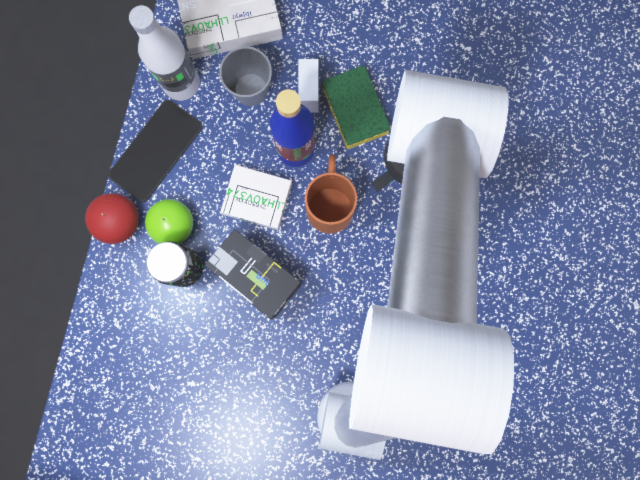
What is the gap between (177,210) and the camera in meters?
0.960

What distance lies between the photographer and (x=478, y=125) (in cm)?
50.9

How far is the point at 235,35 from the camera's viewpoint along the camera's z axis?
1.007 m

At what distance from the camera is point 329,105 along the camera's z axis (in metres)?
1.030

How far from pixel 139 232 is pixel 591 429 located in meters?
0.745

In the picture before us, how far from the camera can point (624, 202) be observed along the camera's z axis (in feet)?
3.340

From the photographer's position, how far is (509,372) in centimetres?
36.8

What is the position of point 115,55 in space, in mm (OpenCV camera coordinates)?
(-627, -566, 2017)

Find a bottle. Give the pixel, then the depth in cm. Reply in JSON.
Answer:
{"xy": [164, 55], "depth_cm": 88.2}

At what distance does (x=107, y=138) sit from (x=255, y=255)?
1.235 m

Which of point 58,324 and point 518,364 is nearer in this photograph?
point 518,364

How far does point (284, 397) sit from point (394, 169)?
450 mm

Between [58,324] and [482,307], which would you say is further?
[58,324]

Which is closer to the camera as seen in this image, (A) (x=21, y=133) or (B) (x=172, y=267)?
(B) (x=172, y=267)

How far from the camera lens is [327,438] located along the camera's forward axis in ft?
2.818

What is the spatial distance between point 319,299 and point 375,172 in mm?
215

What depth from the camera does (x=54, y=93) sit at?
6.576ft

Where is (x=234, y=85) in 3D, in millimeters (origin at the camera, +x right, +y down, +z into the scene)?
(-134, -242, 1028)
